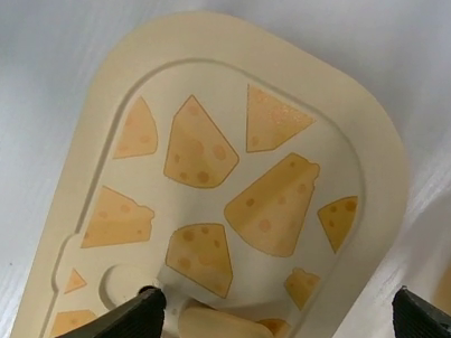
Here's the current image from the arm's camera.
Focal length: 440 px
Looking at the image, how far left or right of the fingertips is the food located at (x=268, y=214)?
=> 0.2 cm to the left
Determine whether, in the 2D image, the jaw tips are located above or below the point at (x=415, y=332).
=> above
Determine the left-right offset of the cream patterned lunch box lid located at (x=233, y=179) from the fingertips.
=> 1.2 cm to the left
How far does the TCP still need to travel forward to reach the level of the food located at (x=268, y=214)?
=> about 1.0 cm
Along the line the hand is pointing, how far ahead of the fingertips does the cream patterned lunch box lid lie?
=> about 1.7 cm
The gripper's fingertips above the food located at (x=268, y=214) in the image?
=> no
